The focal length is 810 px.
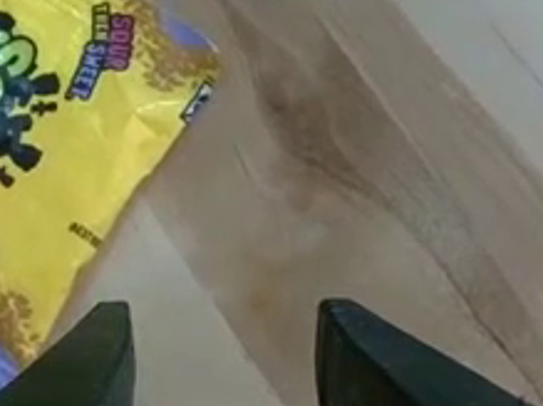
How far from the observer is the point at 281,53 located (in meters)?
0.146

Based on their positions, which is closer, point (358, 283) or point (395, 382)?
point (395, 382)

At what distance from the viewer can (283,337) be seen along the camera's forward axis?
14.1 cm

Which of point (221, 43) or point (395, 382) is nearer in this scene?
point (395, 382)

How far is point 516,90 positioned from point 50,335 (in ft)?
0.302

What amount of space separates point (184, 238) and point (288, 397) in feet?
0.108

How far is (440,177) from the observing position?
14.5cm

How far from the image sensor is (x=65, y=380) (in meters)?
0.079

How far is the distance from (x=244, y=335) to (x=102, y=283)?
0.087 ft

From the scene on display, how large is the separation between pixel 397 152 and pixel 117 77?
2.00 inches

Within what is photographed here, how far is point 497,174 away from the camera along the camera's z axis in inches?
5.73

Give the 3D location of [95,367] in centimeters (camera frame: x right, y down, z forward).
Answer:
(-1.8, 1.7, 8.2)

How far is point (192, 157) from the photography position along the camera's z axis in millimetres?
144

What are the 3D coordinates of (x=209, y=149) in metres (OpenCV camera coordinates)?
(-0.011, -0.010, 0.144)

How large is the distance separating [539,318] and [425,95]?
43 millimetres

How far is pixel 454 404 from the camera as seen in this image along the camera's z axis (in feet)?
0.261

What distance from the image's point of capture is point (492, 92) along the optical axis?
0.482 feet

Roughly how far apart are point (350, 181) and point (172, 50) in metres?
0.039

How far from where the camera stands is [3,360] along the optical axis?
130mm

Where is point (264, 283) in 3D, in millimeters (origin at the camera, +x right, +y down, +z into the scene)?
(-2, 14, 142)
